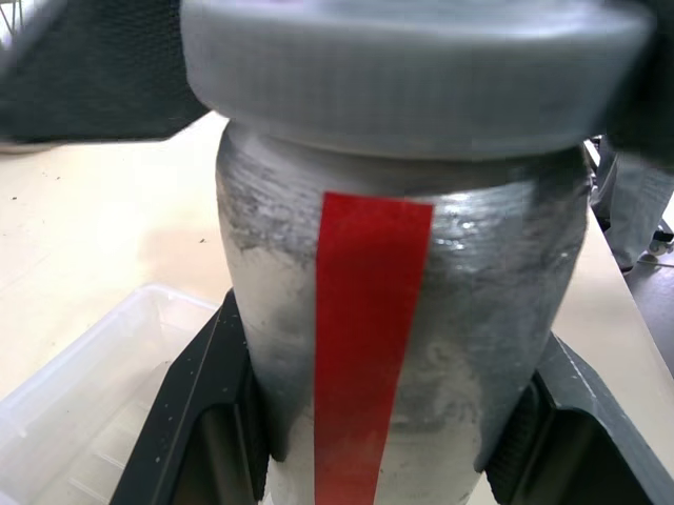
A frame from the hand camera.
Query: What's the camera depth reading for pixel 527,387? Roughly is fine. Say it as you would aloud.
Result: six centimetres
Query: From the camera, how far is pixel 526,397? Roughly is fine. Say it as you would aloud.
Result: six centimetres
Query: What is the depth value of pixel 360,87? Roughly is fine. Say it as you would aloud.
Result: four centimetres
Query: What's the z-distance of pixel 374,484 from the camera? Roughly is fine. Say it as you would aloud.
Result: six centimetres
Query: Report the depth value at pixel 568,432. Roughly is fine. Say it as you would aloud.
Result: six centimetres
